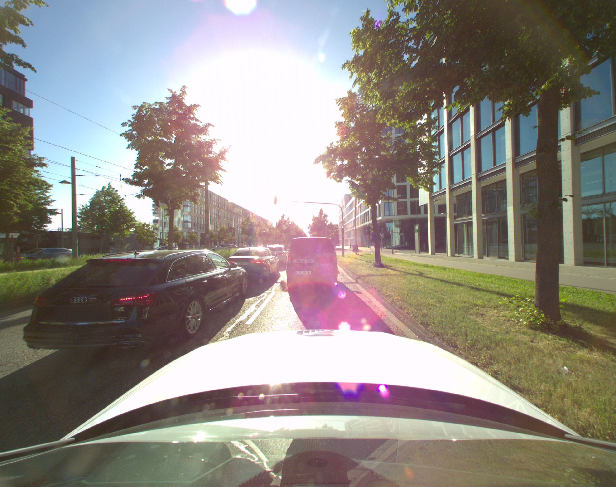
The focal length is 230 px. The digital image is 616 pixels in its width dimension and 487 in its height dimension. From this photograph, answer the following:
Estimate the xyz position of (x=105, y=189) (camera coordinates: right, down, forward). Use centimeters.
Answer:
(-3067, -772, 3418)

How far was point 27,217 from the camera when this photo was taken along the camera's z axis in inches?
917

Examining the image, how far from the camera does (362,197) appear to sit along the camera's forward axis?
46.1 feet

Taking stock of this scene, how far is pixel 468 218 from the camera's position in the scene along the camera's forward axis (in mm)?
24287

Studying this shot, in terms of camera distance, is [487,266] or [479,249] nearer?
[487,266]

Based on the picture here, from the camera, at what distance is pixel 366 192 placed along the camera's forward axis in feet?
43.9

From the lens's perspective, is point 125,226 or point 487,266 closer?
point 487,266

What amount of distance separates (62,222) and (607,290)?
46837mm

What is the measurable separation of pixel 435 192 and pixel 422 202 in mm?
5230

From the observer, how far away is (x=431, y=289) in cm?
685

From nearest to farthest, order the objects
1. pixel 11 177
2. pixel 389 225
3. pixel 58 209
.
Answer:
pixel 11 177
pixel 58 209
pixel 389 225

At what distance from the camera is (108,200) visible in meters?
34.0

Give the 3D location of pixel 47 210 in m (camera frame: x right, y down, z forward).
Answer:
(-28.01, -3.26, 24.41)

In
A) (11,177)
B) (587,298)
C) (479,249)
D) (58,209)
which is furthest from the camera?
(58,209)

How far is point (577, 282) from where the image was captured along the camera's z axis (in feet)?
27.3

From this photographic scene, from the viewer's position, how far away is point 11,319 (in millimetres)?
4797

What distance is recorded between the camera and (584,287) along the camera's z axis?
7402 mm

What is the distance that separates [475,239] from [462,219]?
5.54 meters

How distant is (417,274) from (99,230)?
41778 mm

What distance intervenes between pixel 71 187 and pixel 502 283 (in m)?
29.0

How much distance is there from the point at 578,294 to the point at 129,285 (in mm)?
10464

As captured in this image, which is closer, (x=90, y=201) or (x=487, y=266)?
(x=487, y=266)

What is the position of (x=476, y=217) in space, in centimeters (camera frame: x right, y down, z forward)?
(1462, -218, 2049)
